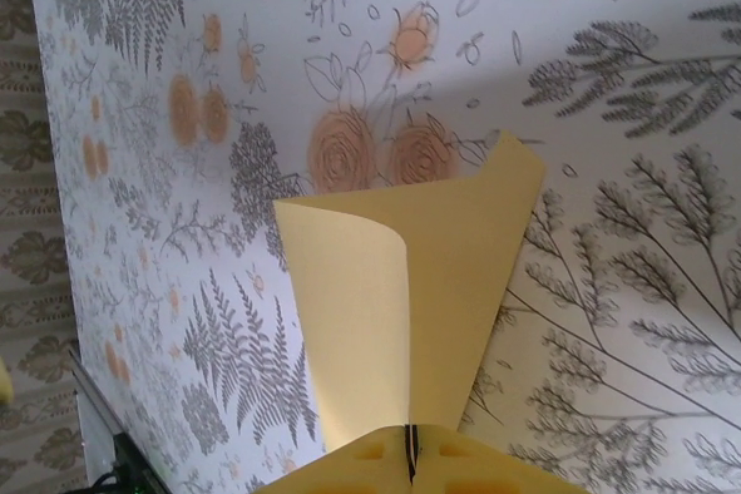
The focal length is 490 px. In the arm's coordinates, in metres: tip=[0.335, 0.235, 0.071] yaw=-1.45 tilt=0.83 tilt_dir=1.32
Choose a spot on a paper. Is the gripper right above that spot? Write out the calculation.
Paper: at (414, 290)
Going straight down, the gripper lands at: (563, 365)
Offset right in the picture ≈ -0.020 m
Offset up in the picture ≈ 0.025 m
Picture right, in the arm's axes = (cos(yaw), sin(yaw)) = (cos(-1.45), sin(-1.45)) = (0.121, -0.993)
Picture up, in the arm's axes = (-sin(yaw), cos(yaw)) = (0.993, 0.121)
Move = offset right · picture right + offset up · picture up = -0.020 · (0.121, -0.993) + 0.025 · (0.993, 0.121) = (0.022, 0.023) m
Target = tip + move = (0.335, 0.235) + (0.022, 0.023) = (0.357, 0.258) m
Distance to move = √(0.022² + 0.023²) = 0.032 m
Lined up (within 0.02 m)? 0.032 ≥ 0.02, so no
